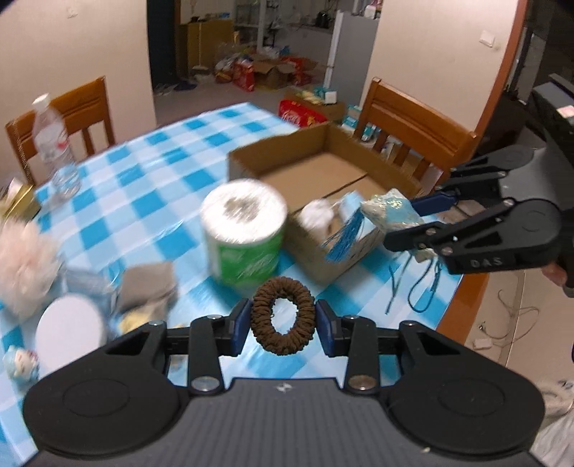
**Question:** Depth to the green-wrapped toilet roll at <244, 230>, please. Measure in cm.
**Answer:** 28.0 centimetres

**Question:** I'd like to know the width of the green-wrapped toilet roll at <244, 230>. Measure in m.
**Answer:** 0.091 metres

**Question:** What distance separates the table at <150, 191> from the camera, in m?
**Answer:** 0.447 metres

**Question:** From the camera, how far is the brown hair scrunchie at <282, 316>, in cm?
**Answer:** 32.7 centimetres

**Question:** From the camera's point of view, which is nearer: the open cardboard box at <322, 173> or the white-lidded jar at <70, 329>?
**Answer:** the white-lidded jar

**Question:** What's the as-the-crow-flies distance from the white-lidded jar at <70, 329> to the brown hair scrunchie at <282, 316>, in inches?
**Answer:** 10.0 inches

